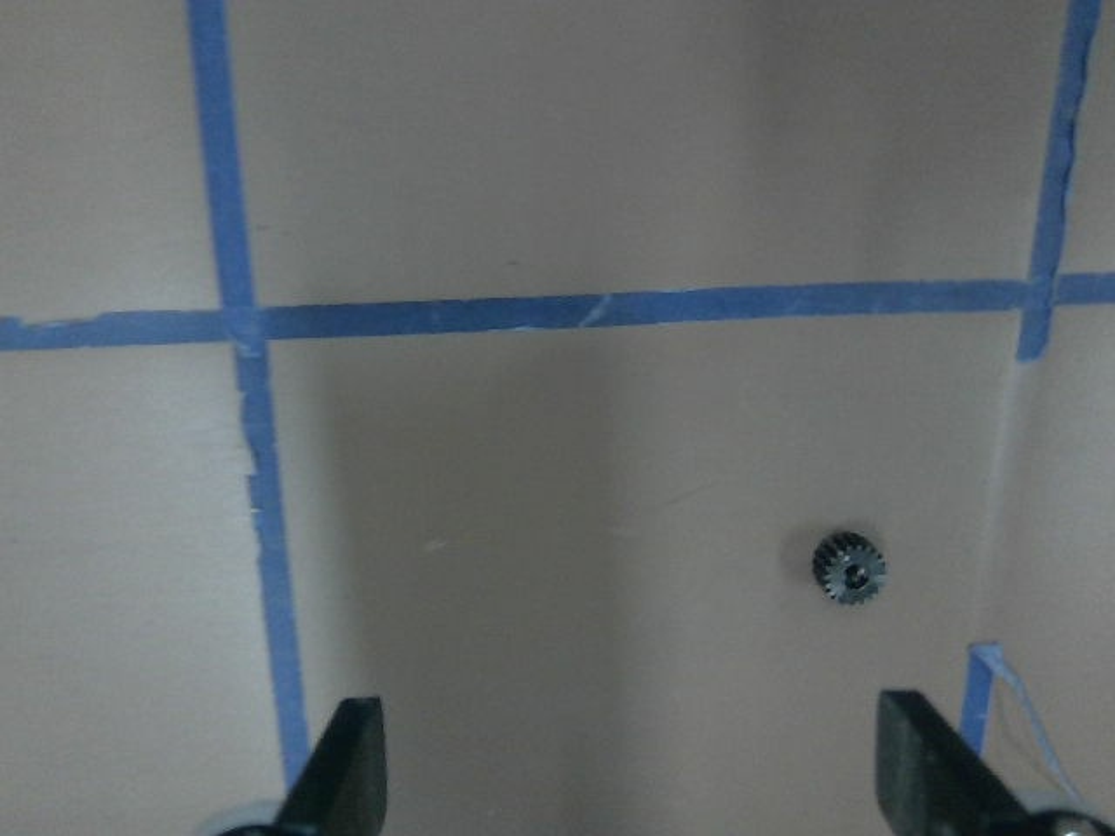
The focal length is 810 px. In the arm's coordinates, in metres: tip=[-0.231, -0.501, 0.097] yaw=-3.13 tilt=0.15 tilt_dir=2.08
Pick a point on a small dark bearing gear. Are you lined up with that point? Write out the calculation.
Small dark bearing gear: pixel (849, 570)
Going straight down, the gripper lands at: (578, 520)
Offset right in the picture ~ 0.090 m
Offset up in the picture ~ -0.021 m
Picture right, in the arm's axes = (cos(yaw), sin(yaw)) = (cos(-3.13), sin(-3.13)) = (-1.000, -0.012)
Picture up, in the arm's axes = (-sin(yaw), cos(yaw)) = (0.012, -1.000)
Move = offset right * picture right + offset up * picture up = 0.090 * (-1.000, -0.012) + (-0.021) * (0.012, -1.000) = (-0.090, 0.020) m
Target = tip + move = (-0.231, -0.501) + (-0.090, 0.020) = (-0.321, -0.481) m
Length of the move = sqrt((-0.090)**2 + 0.020**2) = 0.092 m
Lined up (within 0.02 m)? 0.092 >= 0.02, so no
